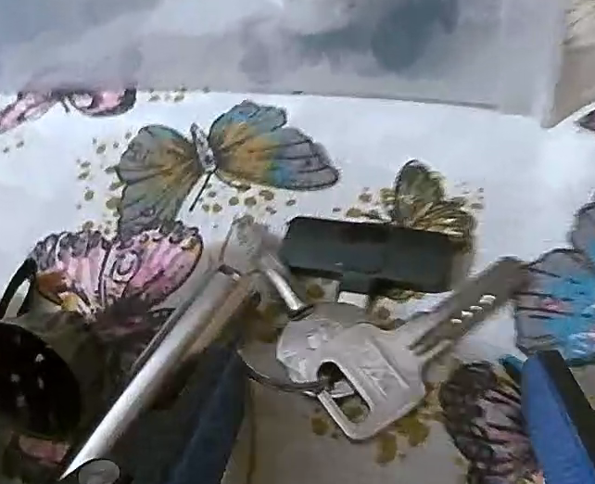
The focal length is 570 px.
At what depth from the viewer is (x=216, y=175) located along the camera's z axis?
0.18m

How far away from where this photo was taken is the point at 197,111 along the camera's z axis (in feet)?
0.67

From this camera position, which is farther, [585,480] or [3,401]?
[3,401]

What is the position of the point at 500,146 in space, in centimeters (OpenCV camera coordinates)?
(6.3, -3.0, 16.8)

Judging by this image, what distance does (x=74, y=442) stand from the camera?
0.406 ft

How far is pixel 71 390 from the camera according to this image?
124 millimetres

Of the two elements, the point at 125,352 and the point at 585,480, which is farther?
the point at 125,352

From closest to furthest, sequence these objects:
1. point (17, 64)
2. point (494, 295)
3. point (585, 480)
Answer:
1. point (585, 480)
2. point (494, 295)
3. point (17, 64)

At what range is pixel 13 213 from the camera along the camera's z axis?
0.19 m

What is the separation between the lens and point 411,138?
0.18 meters

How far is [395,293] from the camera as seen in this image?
14.2 cm

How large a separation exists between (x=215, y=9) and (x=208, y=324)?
0.11 metres

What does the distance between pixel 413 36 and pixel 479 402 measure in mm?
112

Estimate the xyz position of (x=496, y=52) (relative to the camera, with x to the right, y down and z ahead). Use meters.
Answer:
(0.060, -0.059, 0.162)

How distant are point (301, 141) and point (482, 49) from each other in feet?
0.21

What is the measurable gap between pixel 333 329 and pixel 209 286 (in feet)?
0.11

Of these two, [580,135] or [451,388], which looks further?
[580,135]

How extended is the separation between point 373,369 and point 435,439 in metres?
0.02

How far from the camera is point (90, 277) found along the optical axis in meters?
0.16

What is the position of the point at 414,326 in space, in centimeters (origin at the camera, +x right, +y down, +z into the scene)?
(2.8, 2.0, 13.4)

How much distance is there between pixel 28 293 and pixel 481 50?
15.9cm

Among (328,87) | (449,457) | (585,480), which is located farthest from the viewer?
(328,87)

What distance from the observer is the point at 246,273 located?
15.3 centimetres
